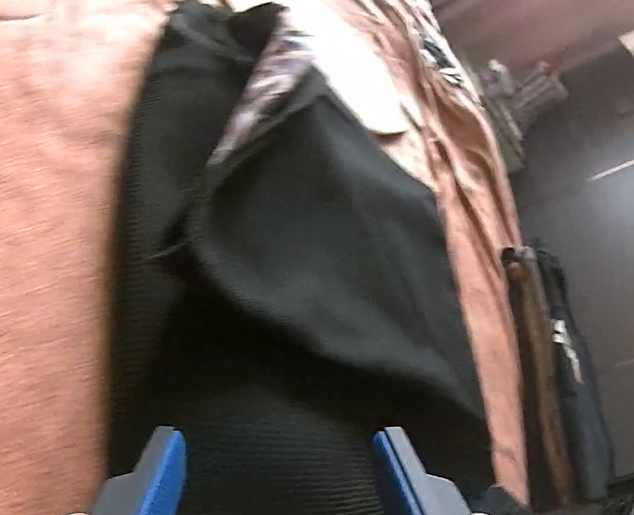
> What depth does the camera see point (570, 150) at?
1653 mm
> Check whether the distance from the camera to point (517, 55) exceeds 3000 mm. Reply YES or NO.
NO
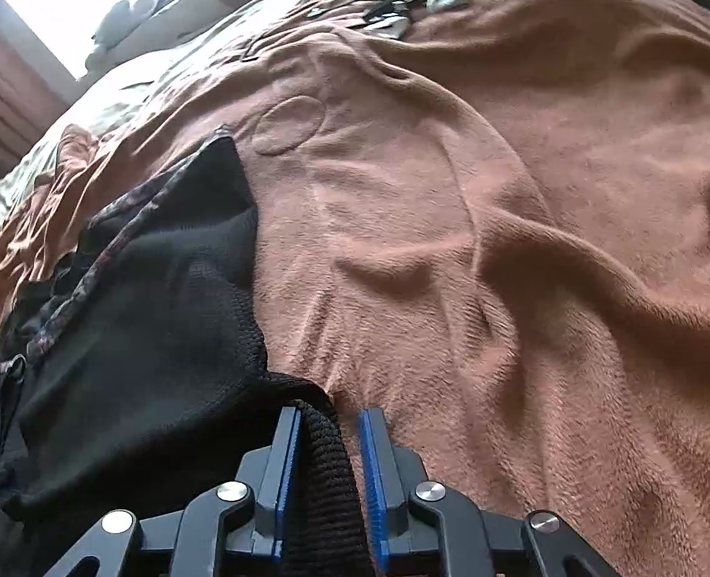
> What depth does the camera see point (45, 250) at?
310 mm
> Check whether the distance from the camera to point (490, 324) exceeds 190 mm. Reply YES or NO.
NO
